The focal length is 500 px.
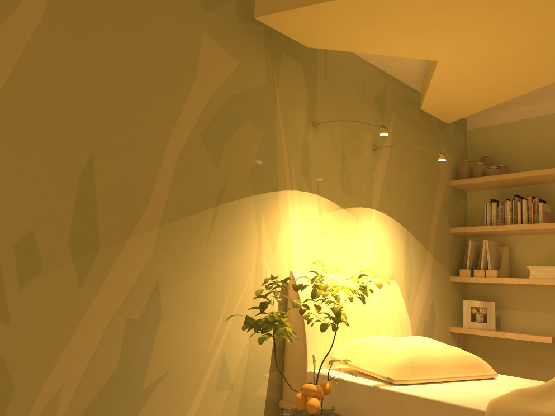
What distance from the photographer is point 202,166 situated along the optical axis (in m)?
2.44

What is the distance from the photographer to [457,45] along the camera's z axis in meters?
2.70

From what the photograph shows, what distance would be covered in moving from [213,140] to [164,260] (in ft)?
2.16

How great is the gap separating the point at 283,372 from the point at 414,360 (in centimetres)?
72

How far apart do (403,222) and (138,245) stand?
2122 mm

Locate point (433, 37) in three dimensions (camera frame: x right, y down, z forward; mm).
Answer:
(827, -908, 2629)

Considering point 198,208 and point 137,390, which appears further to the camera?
point 198,208

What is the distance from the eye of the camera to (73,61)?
6.68ft

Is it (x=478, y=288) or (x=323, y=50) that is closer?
(x=323, y=50)

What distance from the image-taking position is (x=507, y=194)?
4.11 meters

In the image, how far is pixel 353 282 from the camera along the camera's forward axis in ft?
10.0

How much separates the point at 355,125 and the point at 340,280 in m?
1.05

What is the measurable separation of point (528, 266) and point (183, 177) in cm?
267

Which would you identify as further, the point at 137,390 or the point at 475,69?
the point at 475,69

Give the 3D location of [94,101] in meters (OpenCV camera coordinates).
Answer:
(-0.77, -0.45, 2.08)

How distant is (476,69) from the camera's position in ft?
9.73

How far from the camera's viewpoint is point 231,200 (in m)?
2.55

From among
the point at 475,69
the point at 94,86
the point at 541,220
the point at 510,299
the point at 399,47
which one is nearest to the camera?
the point at 94,86

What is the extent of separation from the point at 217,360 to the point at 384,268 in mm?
1488

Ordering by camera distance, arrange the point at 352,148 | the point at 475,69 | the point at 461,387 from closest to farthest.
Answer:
the point at 461,387
the point at 475,69
the point at 352,148

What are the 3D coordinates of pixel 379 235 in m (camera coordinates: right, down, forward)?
(0.70, 0.19, 3.42)

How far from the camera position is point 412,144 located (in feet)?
12.5

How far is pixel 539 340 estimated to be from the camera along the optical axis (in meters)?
3.49
